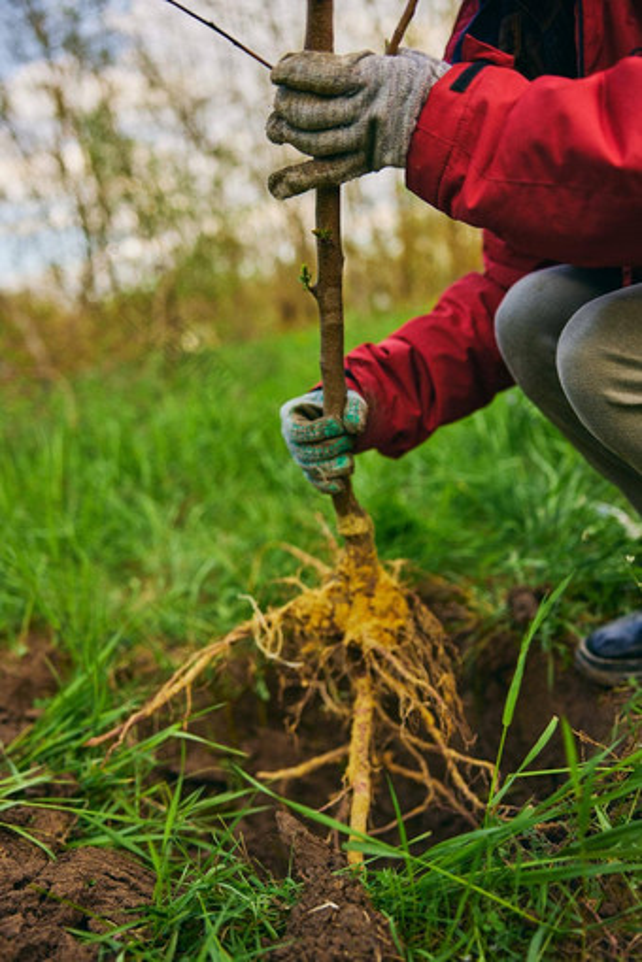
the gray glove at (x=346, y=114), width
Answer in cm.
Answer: ~10.6 cm
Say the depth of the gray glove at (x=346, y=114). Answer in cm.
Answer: ~76.1 cm
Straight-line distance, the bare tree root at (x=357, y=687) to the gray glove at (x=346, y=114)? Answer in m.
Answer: ~0.534 m
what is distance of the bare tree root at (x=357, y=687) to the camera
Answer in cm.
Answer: ~96.8 cm
